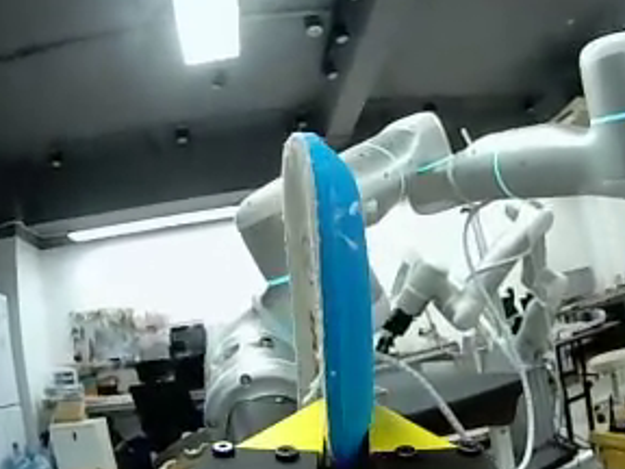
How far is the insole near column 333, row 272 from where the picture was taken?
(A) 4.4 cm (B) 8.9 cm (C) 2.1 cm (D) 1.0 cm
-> B
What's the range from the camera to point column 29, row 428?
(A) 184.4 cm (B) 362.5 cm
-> B
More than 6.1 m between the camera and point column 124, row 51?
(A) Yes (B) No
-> B
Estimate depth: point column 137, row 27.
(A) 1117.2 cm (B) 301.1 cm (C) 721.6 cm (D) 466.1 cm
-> B
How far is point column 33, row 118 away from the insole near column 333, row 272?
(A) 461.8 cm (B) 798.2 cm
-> A
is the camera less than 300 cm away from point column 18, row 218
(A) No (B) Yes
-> A
